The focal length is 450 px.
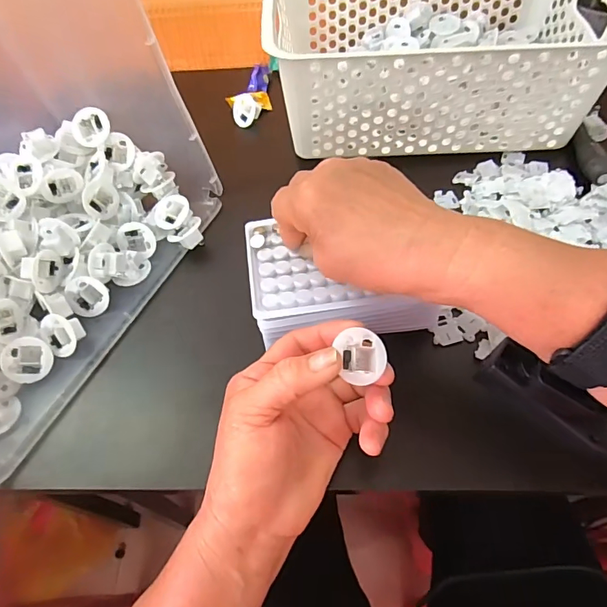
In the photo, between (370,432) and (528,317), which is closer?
(528,317)

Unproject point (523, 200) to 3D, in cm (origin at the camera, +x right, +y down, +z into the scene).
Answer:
(19.3, -9.1, 39.6)

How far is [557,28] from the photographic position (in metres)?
0.47

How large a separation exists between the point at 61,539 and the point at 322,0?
2.951 ft

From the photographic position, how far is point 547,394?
241 mm

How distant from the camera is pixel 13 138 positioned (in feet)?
1.28

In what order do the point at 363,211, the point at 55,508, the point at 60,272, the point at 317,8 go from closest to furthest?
1. the point at 363,211
2. the point at 60,272
3. the point at 317,8
4. the point at 55,508

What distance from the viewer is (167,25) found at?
20.91 inches

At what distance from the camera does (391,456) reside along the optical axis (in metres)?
0.33

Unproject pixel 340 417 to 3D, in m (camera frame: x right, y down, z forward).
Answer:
(0.023, 0.072, 0.283)

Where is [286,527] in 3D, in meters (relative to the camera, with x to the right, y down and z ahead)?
(-0.010, 0.125, 0.252)

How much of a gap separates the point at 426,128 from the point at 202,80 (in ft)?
0.90

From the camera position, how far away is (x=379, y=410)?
0.26 m

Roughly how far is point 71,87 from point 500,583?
615 mm

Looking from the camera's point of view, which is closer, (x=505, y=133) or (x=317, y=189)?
(x=317, y=189)

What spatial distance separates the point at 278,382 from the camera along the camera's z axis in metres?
0.24

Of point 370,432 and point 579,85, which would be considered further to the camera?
point 579,85

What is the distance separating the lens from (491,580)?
45.9 cm

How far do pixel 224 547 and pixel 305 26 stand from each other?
0.53m

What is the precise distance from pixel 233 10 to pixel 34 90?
0.863 feet

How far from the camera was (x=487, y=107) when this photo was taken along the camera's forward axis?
15.69 inches

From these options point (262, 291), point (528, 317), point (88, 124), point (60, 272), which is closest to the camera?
point (528, 317)

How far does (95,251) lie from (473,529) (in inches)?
20.14
